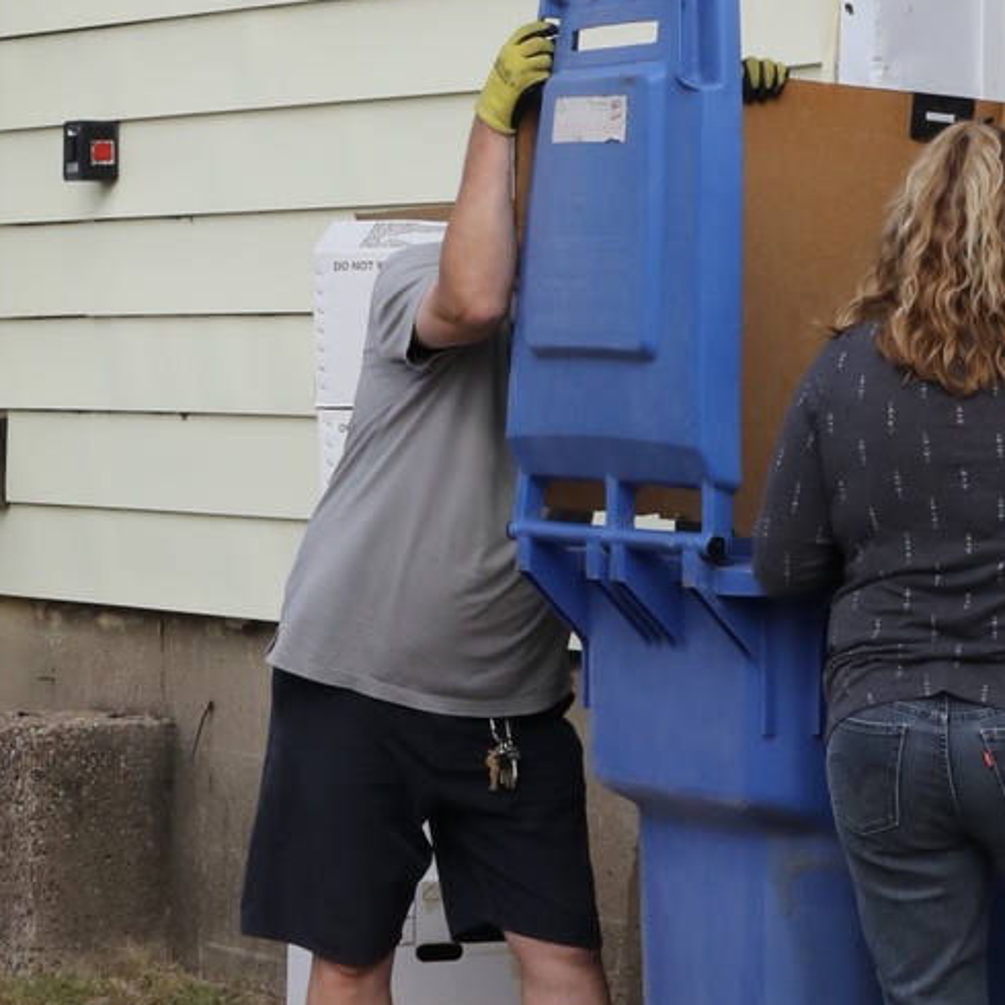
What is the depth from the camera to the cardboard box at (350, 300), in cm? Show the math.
Edges: (419, 217), (317, 411)
Physical size across the view ≈ 43.1 cm
Apparent size = √((419 - 317)² + (411 - 217)²) = 219 px
Focal length ≈ 3580 px
Distance = focal length × physical size / apparent size = 3580 × 43.1 / 219 = 704.6 cm
